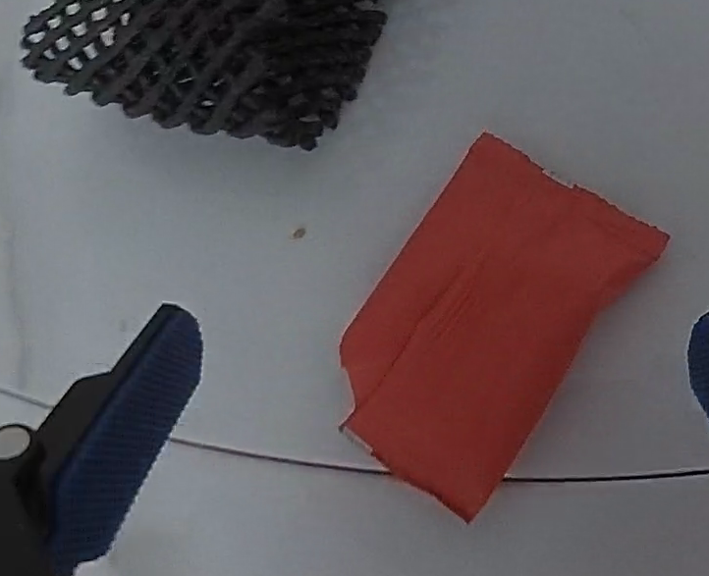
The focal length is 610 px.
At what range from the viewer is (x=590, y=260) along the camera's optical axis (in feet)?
0.465

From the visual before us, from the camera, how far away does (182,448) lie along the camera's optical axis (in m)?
0.173

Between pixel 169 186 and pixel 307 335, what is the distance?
0.073 meters

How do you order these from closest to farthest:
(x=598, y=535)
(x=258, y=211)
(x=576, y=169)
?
(x=598, y=535) → (x=576, y=169) → (x=258, y=211)

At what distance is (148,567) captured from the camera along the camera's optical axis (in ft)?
0.553

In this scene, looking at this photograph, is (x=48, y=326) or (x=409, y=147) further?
(x=48, y=326)

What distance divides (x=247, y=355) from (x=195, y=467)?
0.125 feet

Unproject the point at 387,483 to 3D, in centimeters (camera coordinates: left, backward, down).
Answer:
(-0.7, -15.3, 5.1)

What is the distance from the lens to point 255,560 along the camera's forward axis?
15.9cm

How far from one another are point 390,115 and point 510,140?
0.124 feet

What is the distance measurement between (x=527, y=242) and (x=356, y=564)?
9.6cm

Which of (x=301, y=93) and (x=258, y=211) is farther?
(x=258, y=211)

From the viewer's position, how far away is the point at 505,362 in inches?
5.39

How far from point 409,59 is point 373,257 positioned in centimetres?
6.5

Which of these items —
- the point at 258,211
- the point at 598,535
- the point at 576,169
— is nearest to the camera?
the point at 598,535

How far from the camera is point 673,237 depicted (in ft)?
0.466

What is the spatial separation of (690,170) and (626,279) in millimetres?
38

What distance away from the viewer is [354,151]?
6.97 inches

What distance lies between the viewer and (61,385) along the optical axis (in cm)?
19.3

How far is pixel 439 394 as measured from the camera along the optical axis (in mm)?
140

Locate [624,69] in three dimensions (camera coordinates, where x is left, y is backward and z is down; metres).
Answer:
(-0.079, -0.156, -0.062)

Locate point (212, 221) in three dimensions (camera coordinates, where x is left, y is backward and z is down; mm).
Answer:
(45, -188, -20)
